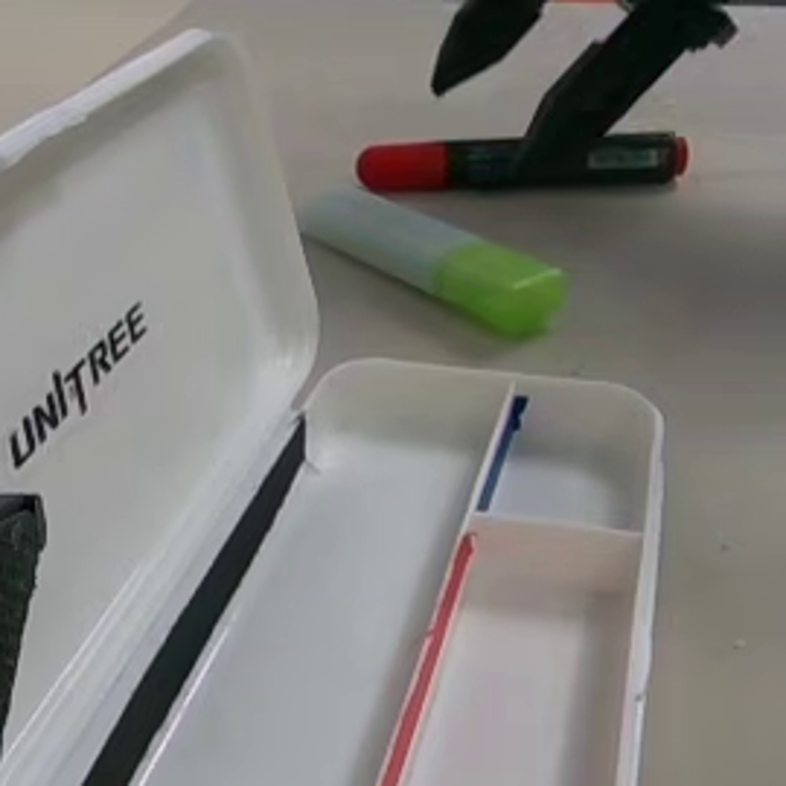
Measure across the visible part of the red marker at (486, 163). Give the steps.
Physical size: about 12.4 cm
Endpoints: (359, 167), (688, 158)
Apparent size = sqrt((688 - 359)^2 + (167 - 158)^2) = 329 px
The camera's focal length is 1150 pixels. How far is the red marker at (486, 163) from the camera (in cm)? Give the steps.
Distance = focal length * physical size / apparent size = 1150 * 12.4 / 329 = 43.3 cm
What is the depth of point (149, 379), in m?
0.227
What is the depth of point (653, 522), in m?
0.234
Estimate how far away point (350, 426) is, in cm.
29.0
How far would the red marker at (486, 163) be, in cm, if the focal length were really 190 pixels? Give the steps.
Distance = focal length * physical size / apparent size = 190 * 12.4 / 329 = 7.2 cm
